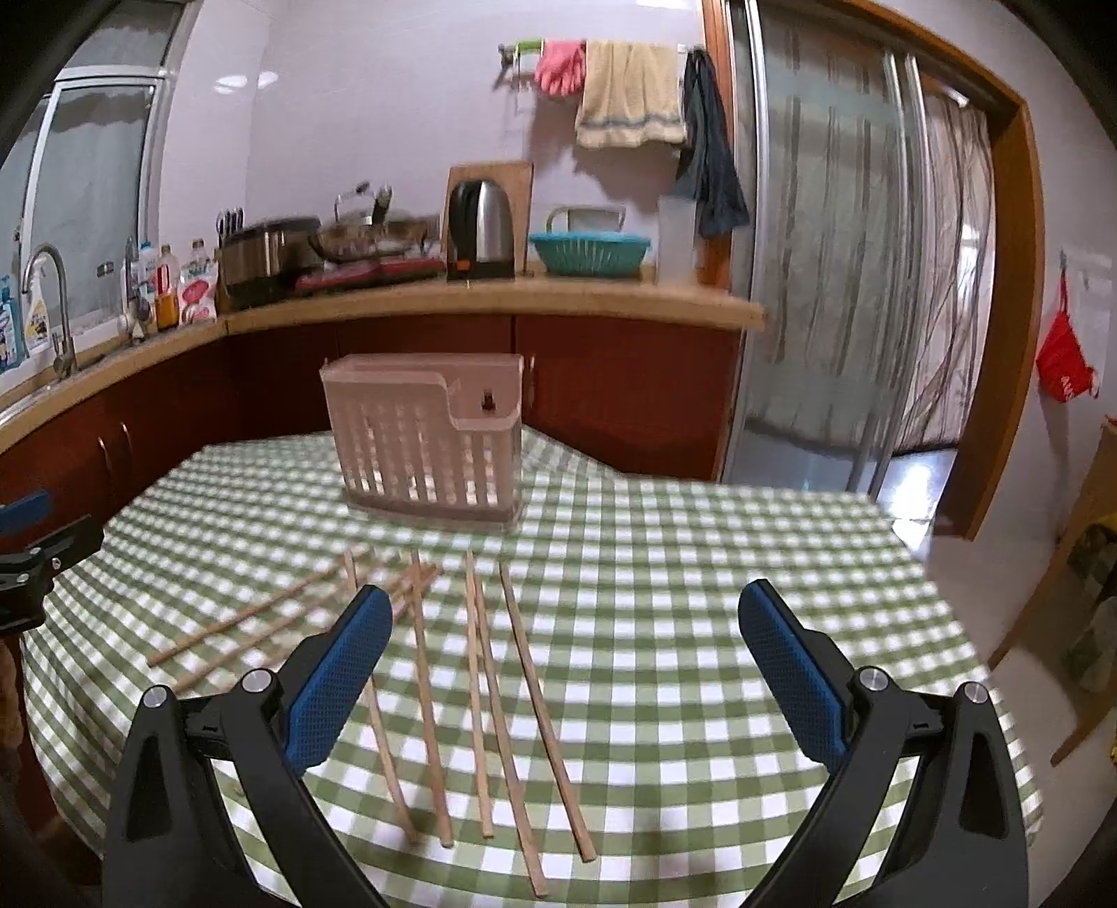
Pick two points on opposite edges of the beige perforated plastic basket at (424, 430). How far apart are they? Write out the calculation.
True size ≈ 15.3 cm
Edges: (418, 515), (421, 354)
Size in the image = √((421 − 418)² + (515 − 354)²) = 161 px
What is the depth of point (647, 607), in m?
0.308
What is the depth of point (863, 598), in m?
0.299
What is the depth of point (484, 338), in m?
0.694
